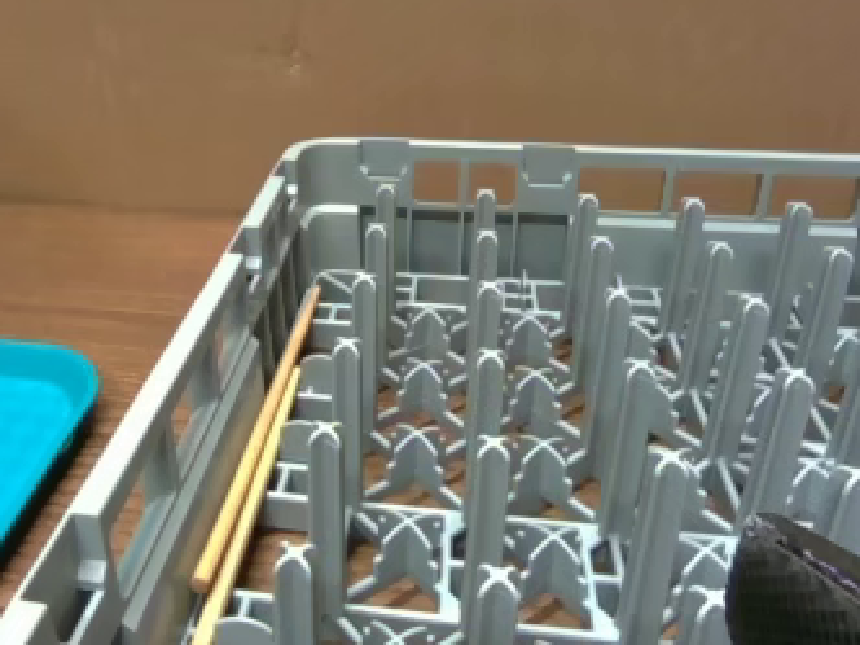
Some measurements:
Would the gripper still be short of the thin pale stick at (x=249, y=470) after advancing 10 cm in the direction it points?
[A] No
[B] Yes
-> [B]
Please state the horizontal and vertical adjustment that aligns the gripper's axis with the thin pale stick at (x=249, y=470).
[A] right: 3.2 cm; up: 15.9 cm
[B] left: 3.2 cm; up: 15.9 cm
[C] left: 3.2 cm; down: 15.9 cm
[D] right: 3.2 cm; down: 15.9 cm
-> [C]
